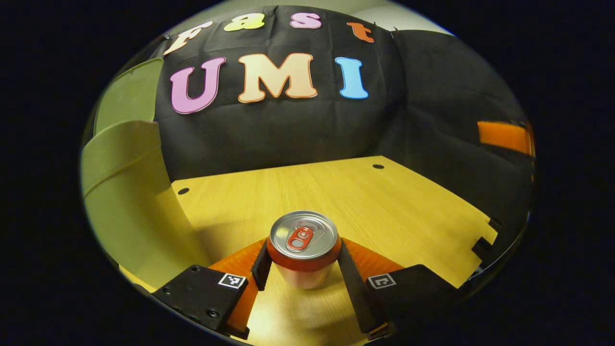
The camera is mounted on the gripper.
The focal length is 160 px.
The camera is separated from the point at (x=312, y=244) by 10.6 cm.
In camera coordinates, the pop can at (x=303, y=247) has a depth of 10.3 cm.
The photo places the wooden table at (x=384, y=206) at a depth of 36.2 cm.
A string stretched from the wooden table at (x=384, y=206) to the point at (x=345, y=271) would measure 31.5 cm.
